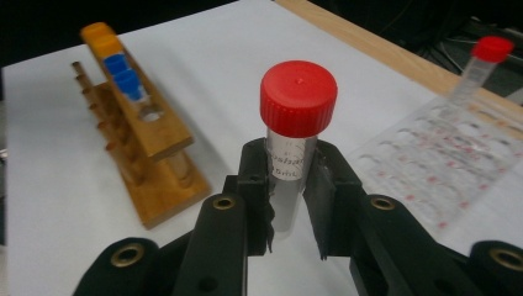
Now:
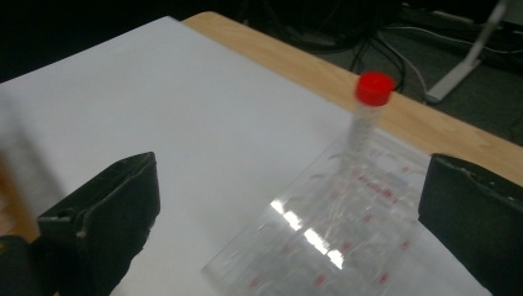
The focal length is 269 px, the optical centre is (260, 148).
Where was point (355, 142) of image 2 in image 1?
[460, 96]
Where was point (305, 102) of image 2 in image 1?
[391, 79]
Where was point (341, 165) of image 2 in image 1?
[443, 113]
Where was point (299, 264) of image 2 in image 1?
[413, 168]
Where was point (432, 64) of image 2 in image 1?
[494, 82]
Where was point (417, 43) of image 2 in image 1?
hidden
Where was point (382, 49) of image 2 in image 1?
[442, 61]
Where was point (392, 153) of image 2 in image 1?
[490, 110]
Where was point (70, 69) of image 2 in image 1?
[182, 28]
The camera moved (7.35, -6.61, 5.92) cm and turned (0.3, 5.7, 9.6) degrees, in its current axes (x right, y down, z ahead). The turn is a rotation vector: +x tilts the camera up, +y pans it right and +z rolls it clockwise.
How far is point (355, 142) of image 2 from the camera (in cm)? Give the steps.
Match in image 1: (460, 96)
Lens distortion: small
Without the rotation = (460, 96) rotated by (-0.3, -5.7, -9.6) degrees = (411, 72)
Parallax in y = 72 − 142 = -70 px
Pixels from centre = 72 − 148 = -76 px
Depth = (focal length × move down − pixels from centre × move ahead) / parallax = (269 × (-6.61) − (-76) × 5.92) / (-70) = (-1778.09 − (-449.92)) / (-70) = -1328.17 / (-70) = 19.0 cm
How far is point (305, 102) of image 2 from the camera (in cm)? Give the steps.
Match in image 1: (391, 79)
Lens distortion: small
Without the rotation = (391, 79) rotated by (-0.3, -5.7, -9.6) degrees = (347, 65)
Parallax in x = 347 − 305 = 42 px
Pixels from centre = 347 − 260 = 87 px
Depth = (focal length × move right − pixels from centre × move ahead) / parallax = (269 × 7.35 − 87 × 5.92) / 42 = (1977.15 − 515.04) / 42 = 1462.11 / 42 = 34.8 cm
